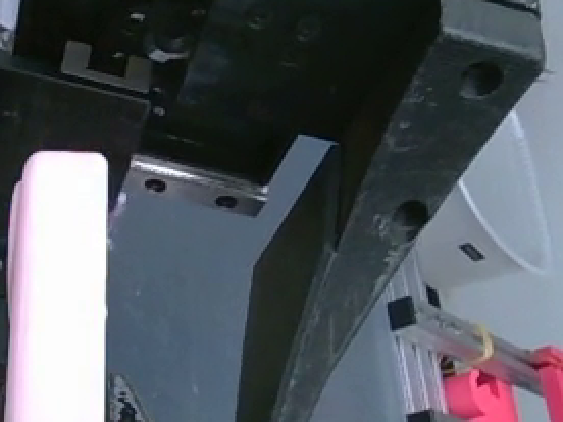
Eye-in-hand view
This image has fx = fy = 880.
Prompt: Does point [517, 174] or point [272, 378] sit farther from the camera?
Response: point [517, 174]

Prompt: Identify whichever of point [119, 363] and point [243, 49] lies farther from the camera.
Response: point [119, 363]

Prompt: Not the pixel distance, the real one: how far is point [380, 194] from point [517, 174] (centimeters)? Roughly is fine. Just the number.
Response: 119

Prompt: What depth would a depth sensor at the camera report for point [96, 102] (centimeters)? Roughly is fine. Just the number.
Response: 20

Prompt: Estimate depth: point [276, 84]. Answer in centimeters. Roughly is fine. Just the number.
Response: 19

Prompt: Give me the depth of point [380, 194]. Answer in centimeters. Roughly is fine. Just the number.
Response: 19

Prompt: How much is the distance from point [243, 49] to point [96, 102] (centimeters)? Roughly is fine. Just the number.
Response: 4

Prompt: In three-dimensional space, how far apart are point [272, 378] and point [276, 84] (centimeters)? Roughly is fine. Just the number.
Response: 6

